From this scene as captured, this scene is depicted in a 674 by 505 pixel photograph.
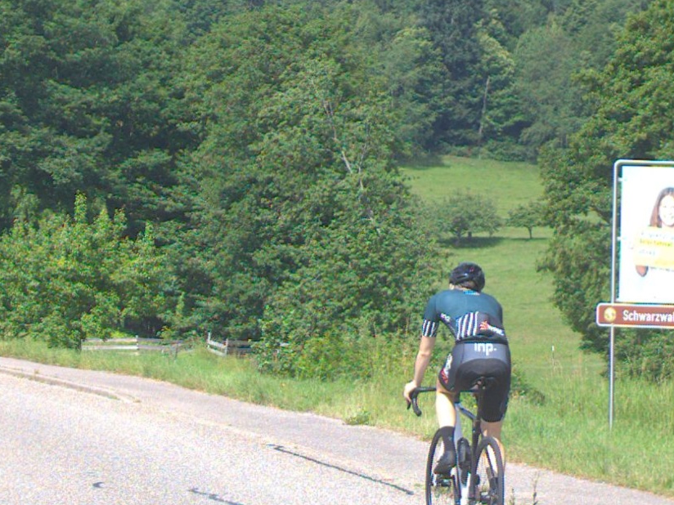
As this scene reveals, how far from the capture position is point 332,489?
68.1 feet

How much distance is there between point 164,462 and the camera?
2346 centimetres

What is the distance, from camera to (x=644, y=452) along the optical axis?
22.2 meters

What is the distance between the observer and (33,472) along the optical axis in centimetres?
2244

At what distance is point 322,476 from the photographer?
2210 cm

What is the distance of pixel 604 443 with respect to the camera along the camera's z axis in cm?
2368

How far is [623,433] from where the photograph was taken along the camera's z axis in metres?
24.4

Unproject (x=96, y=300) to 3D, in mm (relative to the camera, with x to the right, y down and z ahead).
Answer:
(-6329, 1254, 73745)

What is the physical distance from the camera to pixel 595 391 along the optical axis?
94.8 feet

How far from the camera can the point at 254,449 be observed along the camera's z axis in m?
25.2
